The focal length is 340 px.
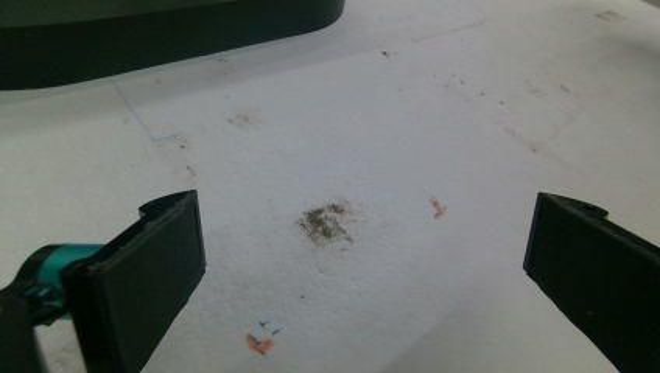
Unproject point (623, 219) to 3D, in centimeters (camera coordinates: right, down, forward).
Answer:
(15.9, 1.9, 18.1)

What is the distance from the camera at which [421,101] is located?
216 millimetres

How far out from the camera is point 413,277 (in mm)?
136

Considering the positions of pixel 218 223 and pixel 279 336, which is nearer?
pixel 279 336

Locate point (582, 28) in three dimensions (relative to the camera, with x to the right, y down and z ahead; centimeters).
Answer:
(27.8, -17.2, 36.6)

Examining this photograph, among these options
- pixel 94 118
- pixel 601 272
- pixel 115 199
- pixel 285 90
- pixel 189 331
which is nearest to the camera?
pixel 601 272

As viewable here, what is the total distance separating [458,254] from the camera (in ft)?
0.48

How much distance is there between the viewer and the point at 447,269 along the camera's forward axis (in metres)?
0.14

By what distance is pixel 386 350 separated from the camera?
11.6 centimetres

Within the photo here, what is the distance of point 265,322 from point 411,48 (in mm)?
228

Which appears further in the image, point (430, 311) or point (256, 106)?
point (256, 106)

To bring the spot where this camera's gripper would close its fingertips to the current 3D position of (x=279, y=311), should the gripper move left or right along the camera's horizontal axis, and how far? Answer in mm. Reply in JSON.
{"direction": "left", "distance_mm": 28}

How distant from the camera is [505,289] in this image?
0.14 m

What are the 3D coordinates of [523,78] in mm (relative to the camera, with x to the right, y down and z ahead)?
(153, -84, 263)

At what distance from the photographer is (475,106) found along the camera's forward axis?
0.22m

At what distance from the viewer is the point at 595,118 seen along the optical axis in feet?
0.80

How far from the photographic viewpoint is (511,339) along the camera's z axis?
12.6 centimetres

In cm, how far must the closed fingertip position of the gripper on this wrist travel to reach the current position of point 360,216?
3.9

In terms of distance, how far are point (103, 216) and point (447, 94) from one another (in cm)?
20.8

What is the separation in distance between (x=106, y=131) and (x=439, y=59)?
0.23m

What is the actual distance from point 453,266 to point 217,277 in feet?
0.31

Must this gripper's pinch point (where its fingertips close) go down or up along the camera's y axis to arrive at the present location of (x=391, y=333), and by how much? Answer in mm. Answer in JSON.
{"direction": "down", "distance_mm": 46}

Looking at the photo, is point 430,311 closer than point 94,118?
Yes

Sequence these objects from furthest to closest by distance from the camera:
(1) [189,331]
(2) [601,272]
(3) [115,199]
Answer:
(3) [115,199], (1) [189,331], (2) [601,272]

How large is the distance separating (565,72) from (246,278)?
0.31m

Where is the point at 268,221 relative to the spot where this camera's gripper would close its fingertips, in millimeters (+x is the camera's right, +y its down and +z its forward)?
(-36, 8, 28)
